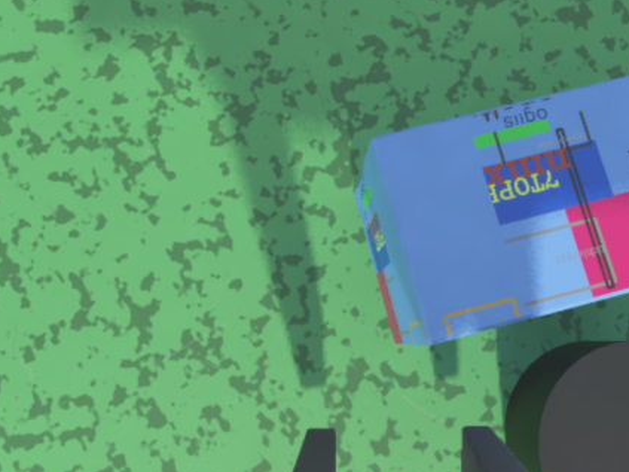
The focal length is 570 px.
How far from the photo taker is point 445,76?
0.176 m

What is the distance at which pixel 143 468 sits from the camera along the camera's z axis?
0.155 meters

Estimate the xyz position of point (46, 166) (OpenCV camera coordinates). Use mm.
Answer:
(-79, -20, 170)

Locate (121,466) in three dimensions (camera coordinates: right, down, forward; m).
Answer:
(-0.053, 0.063, 0.155)

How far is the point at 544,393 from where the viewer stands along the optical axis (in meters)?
0.138

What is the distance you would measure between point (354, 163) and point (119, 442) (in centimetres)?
10.4

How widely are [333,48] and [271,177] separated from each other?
4.5 centimetres

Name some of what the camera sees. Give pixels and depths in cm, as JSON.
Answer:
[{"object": "box", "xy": [586, 192], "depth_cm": 11.8}]

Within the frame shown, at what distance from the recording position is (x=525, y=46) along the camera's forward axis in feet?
0.584

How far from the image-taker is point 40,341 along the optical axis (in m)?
0.161

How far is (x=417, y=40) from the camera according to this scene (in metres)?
0.178

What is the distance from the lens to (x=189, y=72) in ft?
0.577

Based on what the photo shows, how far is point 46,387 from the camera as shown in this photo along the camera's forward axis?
0.159 meters

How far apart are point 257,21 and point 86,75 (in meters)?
0.054
